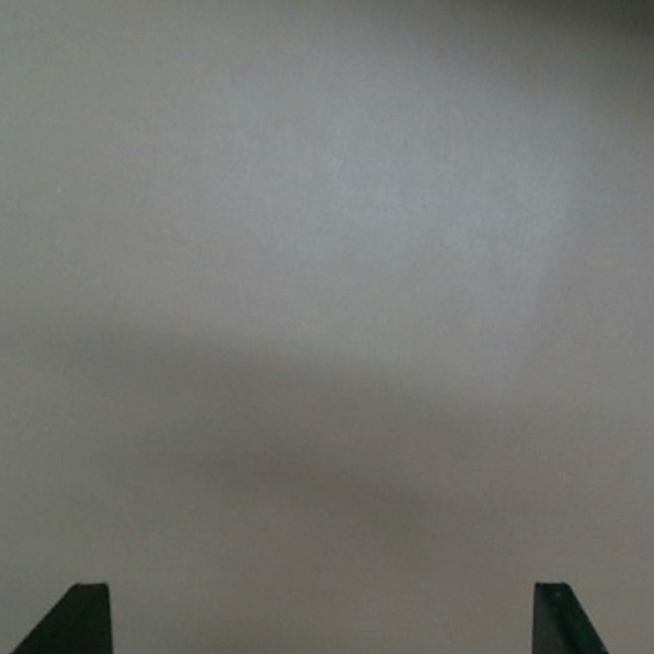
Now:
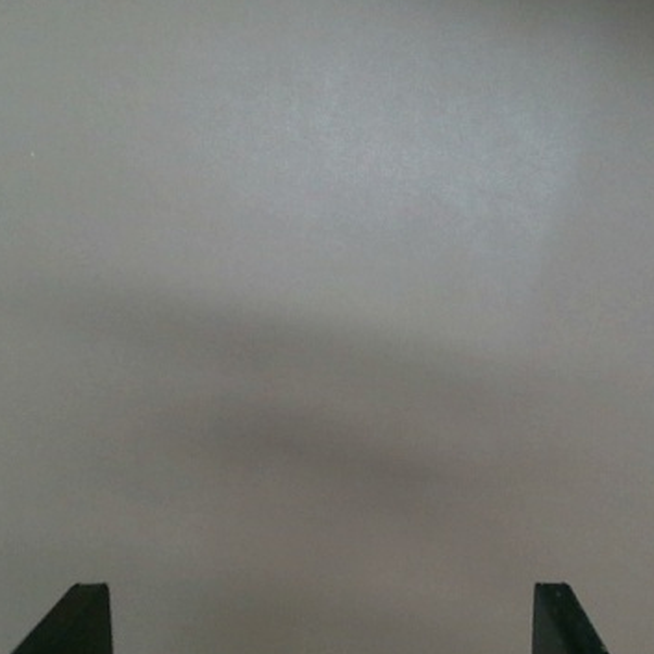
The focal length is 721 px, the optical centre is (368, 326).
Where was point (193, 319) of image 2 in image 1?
[203, 348]
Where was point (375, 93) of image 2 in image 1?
[383, 140]
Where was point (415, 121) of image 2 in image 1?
[420, 167]
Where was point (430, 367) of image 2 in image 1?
[429, 400]
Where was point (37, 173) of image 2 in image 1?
[61, 205]
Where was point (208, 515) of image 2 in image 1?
[210, 539]
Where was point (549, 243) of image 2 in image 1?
[544, 285]
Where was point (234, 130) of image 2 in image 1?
[249, 171]
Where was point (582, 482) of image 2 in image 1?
[573, 515]
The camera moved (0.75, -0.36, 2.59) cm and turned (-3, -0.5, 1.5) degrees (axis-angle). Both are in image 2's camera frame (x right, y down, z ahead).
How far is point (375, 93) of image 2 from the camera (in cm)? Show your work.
In image 1: (383, 140)
Lens distortion: small
With the camera's turn undone = (383, 140) rotated by (3, 0.5, -1.5) degrees = (384, 99)
Disparity in x = 384 - 375 = 9 px, too small to triangulate
Depth ~ 51.6 cm
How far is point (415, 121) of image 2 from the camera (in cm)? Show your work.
In image 1: (420, 167)
Lens distortion: small
With the camera's turn undone = (420, 167) rotated by (3, 0.5, -1.5) degrees = (422, 125)
Disparity in x = 422 - 415 = 7 px, too small to triangulate
Depth ~ 52.0 cm
